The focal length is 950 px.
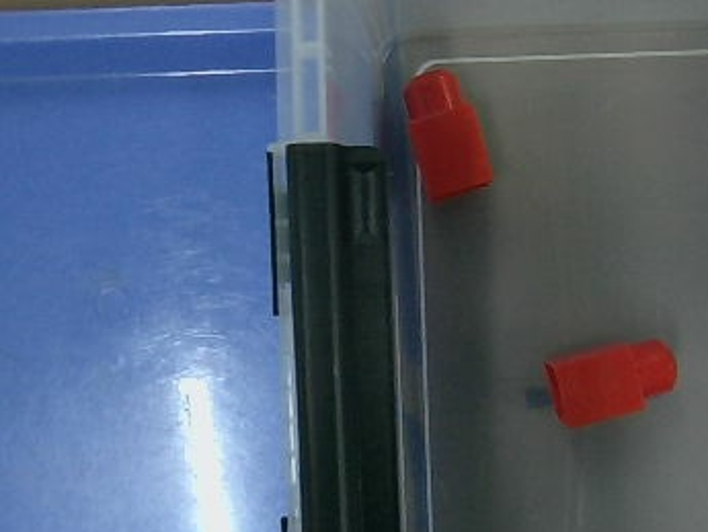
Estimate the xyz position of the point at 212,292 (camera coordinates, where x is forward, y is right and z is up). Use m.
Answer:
(0.476, -0.070, -0.014)

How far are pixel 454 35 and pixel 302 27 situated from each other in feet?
0.577

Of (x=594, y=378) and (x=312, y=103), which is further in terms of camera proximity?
(x=594, y=378)

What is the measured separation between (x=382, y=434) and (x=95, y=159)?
245mm

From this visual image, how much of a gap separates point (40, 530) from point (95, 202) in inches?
6.62

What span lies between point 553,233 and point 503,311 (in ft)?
0.149

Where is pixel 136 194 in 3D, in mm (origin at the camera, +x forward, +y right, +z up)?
(479, -107, 35)

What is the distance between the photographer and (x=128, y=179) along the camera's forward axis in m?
0.479

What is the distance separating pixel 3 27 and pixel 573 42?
0.891 feet

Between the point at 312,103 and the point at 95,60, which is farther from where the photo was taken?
the point at 95,60

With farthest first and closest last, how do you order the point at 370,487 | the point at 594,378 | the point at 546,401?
the point at 546,401
the point at 594,378
the point at 370,487

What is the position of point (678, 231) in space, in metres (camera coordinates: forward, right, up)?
(0.464, 0.160, 0.017)

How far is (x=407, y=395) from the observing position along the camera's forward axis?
0.470 meters

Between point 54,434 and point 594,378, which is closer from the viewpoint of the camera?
point 594,378

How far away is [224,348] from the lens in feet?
1.560

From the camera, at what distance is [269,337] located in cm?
47.4

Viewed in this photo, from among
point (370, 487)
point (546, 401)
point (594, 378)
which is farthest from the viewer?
point (546, 401)

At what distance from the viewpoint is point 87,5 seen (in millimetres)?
484

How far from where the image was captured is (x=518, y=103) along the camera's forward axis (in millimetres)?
467

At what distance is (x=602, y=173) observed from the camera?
1.527 ft

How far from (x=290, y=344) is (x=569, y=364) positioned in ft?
0.569

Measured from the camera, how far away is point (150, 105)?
18.84 inches

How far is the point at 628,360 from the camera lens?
1.412ft
